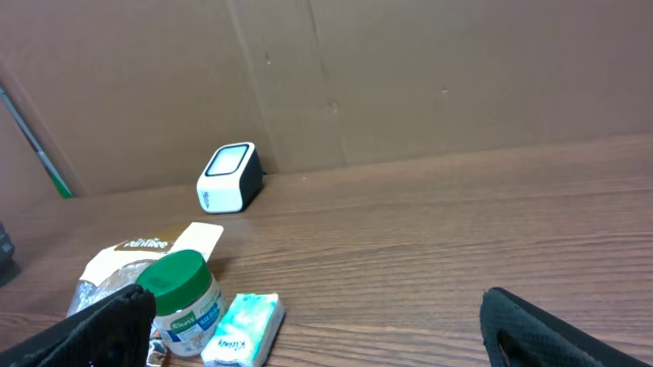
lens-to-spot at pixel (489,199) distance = 44.2 centimetres
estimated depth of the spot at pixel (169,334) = 30.2 centimetres
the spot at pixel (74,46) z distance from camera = 70.2 centimetres
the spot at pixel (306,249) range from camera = 43.9 centimetres
